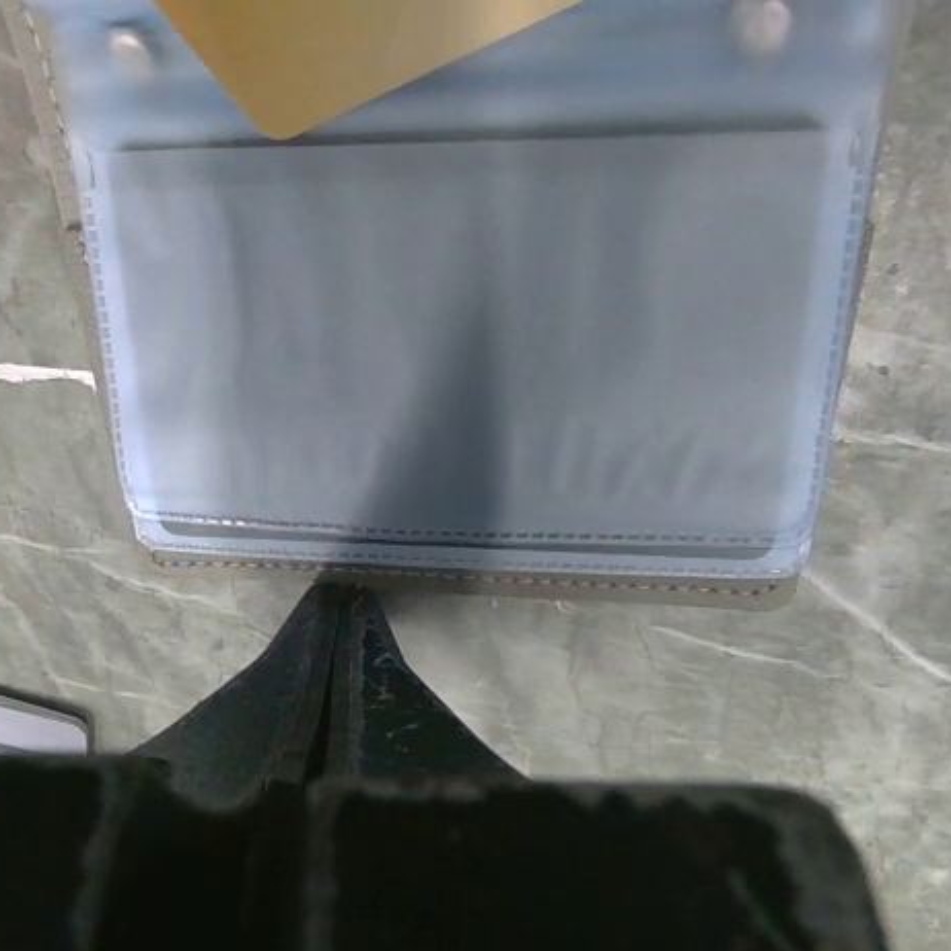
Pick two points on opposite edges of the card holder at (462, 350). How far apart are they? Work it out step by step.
Actual size: about 9.5 cm
Edges: (95, 297), (857, 297)
Size in the image = 857 - 95 = 762 px
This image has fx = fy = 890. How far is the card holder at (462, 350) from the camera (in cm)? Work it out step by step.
Depth = focal length * actual size / size in the image = 890 * 9.5 / 762 = 11.1 cm
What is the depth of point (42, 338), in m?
0.135
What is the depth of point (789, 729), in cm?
15.3
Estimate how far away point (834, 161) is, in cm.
9.6
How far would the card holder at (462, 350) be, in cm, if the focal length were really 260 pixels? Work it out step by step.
Depth = focal length * actual size / size in the image = 260 * 9.5 / 762 = 3.2 cm
